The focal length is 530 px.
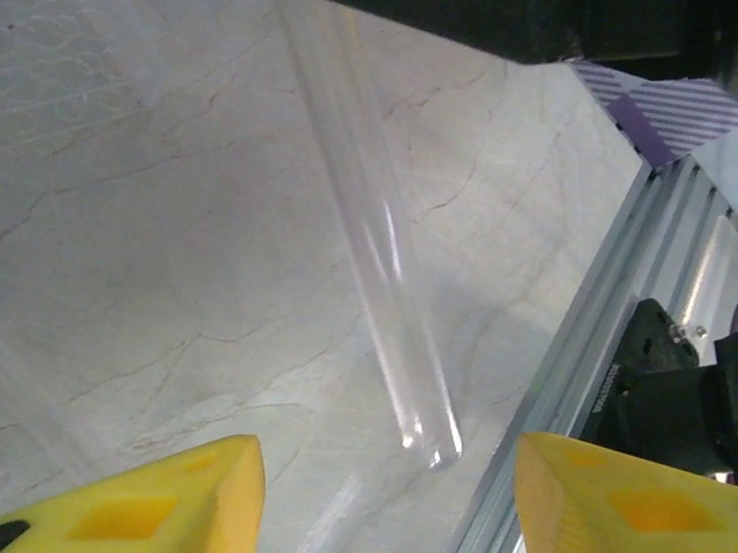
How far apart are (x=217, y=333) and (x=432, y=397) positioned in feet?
0.392

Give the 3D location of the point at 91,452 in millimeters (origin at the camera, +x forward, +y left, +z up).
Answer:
(205, 106, -67)

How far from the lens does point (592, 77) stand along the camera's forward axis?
534 millimetres

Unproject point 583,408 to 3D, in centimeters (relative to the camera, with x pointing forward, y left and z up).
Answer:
(34.5, -14.1, -8.6)

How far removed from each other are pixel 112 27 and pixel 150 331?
0.151m

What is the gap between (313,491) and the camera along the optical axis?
24.2 centimetres

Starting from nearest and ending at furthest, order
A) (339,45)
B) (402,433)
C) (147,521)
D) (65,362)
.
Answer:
(147,521), (65,362), (402,433), (339,45)

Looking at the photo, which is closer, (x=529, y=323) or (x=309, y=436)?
(x=309, y=436)

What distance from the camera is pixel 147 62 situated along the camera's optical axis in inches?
10.25

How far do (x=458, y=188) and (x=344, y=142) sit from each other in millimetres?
83

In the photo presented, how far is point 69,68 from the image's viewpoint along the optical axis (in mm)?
240

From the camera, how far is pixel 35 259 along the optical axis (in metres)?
0.213

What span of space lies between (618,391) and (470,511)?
0.143 meters

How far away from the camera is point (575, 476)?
0.072 metres

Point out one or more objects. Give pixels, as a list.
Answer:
- clear tube (371, 246)

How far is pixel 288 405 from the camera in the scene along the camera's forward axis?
0.248 m

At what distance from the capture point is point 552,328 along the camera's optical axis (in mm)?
352

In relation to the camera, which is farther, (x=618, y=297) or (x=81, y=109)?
(x=618, y=297)
